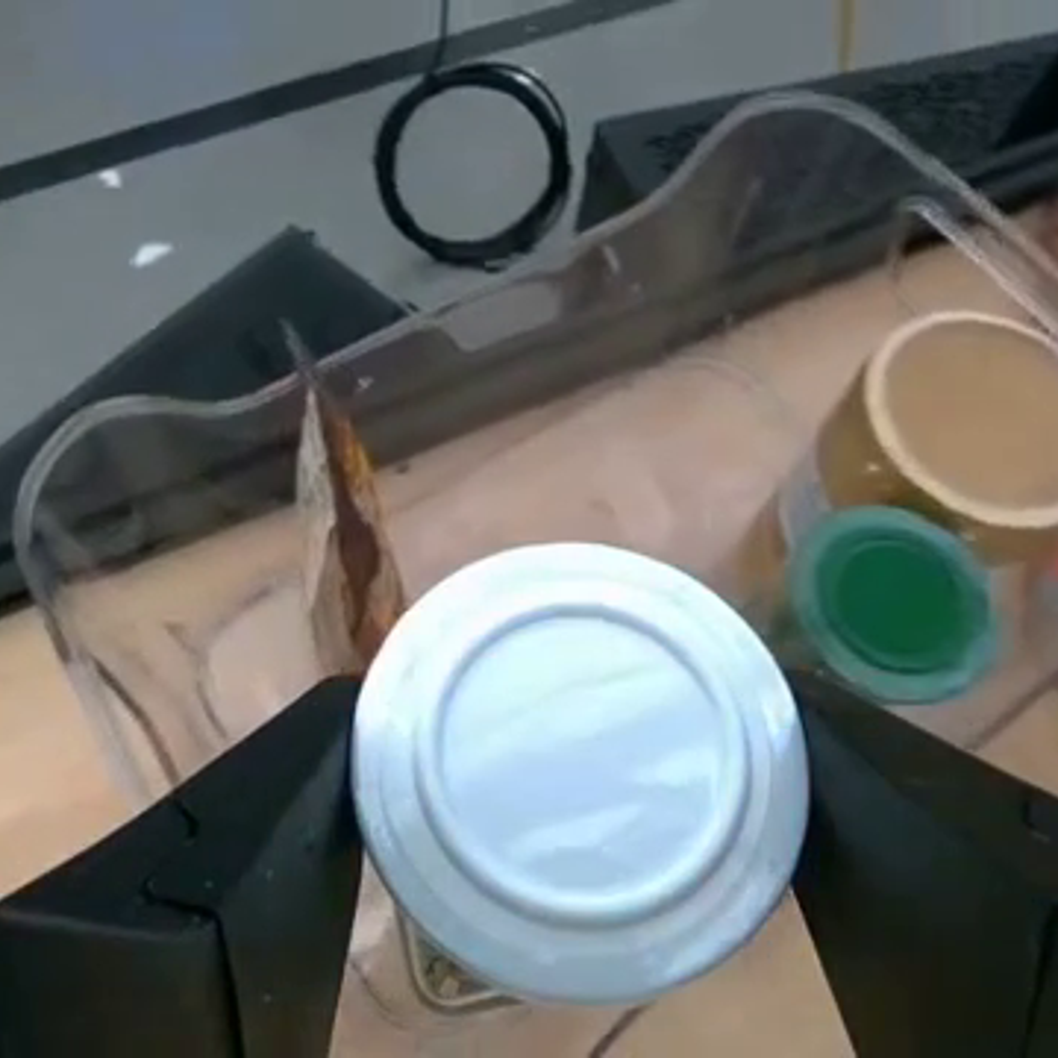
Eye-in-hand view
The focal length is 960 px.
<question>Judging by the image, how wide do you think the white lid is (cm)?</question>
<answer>4.4 cm</answer>
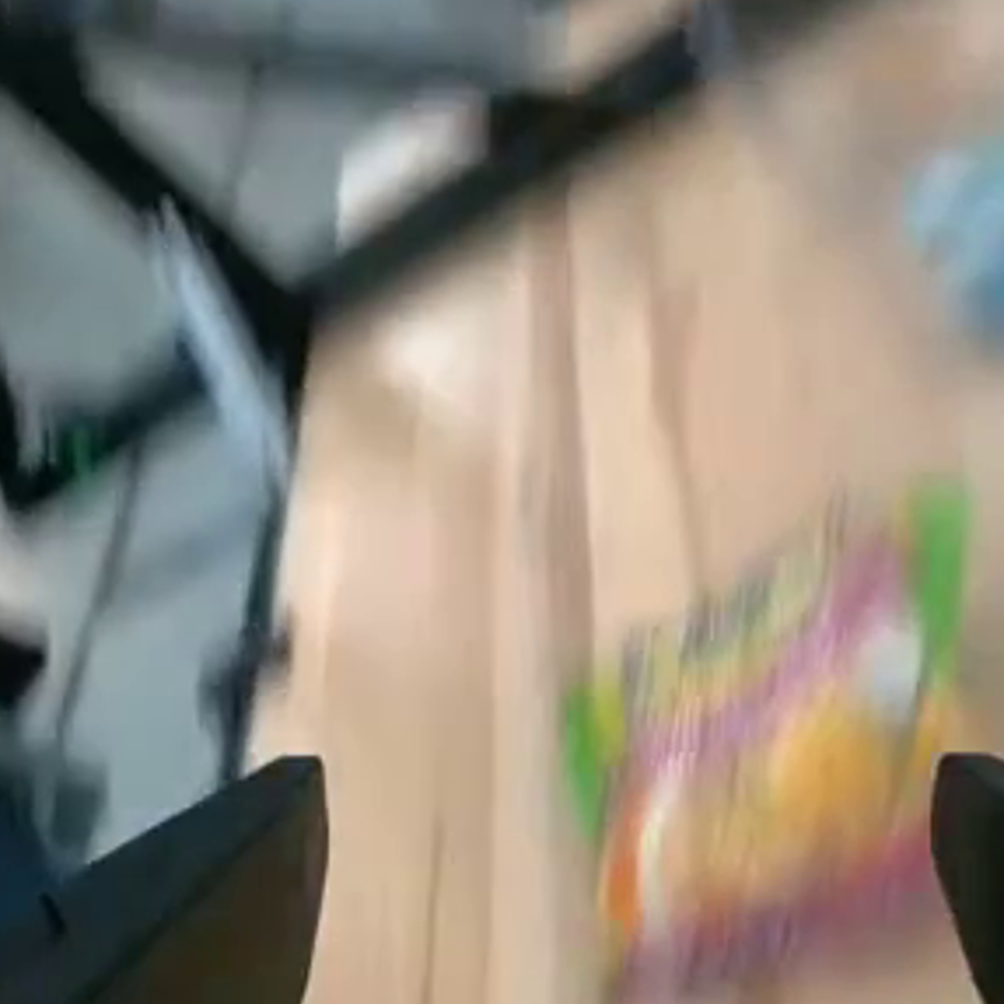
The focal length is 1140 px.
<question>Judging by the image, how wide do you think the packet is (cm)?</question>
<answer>10.0 cm</answer>
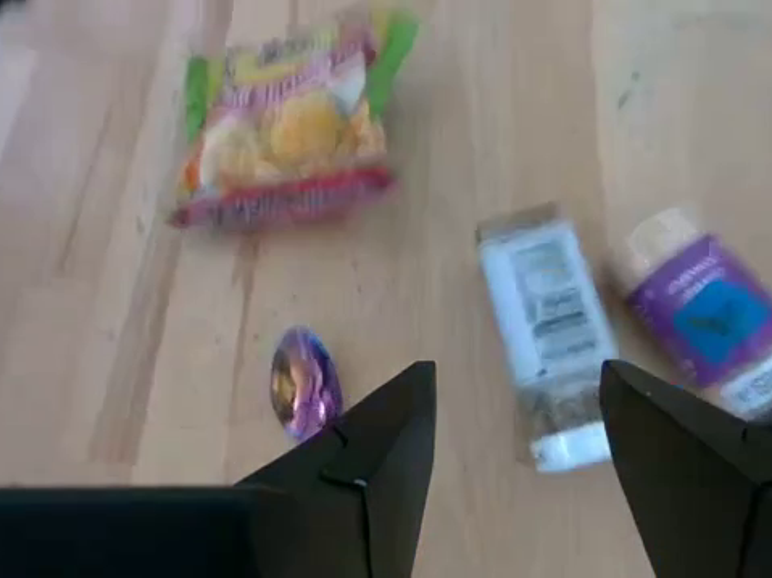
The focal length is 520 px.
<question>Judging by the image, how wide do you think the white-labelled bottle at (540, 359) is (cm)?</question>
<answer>4.2 cm</answer>
